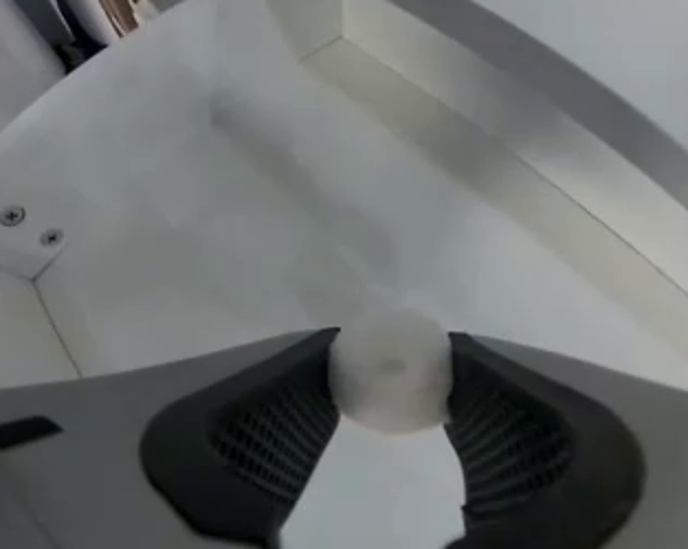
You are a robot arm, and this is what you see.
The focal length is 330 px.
[request] How far from the camera would you say the spot at (363, 255) is, in millimetres? Digits only.
[reply] 186
[request] Where in the image can you see the drawer floor?
[reply] (207, 174)
[request] I want to know how far the spot at (319, 435) is from the camera. I need it in millimetres. Digits only.
[reply] 95
[request] What's the spatial distance between the spot at (128, 198) and the small white ball seen at (392, 376), in millimetres? Digits only.
[reply] 204
